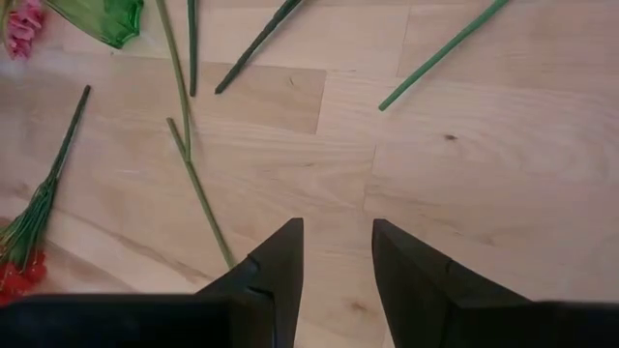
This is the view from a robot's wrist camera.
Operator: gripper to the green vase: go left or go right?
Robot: Left, no doubt.
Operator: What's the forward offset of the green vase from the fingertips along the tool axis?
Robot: About 236 mm.
